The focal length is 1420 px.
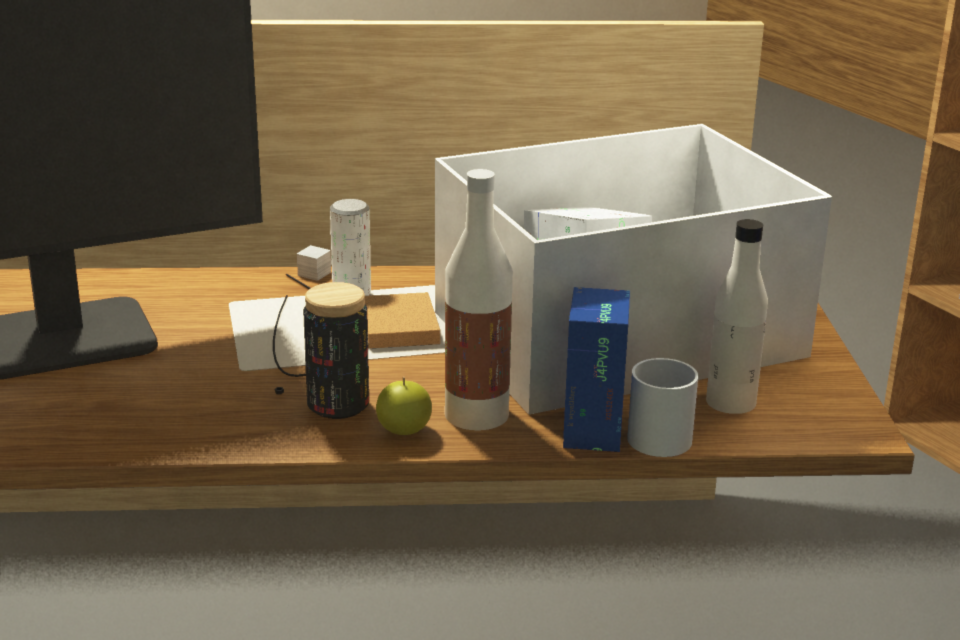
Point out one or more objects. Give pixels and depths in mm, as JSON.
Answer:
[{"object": "mug", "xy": [662, 408], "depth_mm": 1567}, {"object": "bottle", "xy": [739, 326], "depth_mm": 1635}]

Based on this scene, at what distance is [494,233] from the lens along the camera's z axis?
5.141 ft

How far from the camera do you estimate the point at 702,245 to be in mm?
1673

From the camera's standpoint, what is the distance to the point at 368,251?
1.926 m

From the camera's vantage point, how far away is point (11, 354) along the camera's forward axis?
1.771 meters

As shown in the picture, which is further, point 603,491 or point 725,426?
point 603,491

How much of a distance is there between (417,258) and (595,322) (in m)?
0.936

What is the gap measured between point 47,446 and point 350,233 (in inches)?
19.93

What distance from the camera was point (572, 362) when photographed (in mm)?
1558

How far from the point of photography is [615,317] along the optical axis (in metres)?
1.545

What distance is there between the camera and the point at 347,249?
6.254 ft

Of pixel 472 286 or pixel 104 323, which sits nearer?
pixel 472 286

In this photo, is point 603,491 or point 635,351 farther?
point 603,491

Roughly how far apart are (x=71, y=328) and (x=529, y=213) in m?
0.614

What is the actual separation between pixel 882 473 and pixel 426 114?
1029mm

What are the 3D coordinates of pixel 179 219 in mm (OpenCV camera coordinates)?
(-387, -130, 1825)

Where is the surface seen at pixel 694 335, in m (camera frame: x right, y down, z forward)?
(0.261, 0.019, 1.725)

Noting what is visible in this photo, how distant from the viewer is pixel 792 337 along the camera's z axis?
1791 millimetres
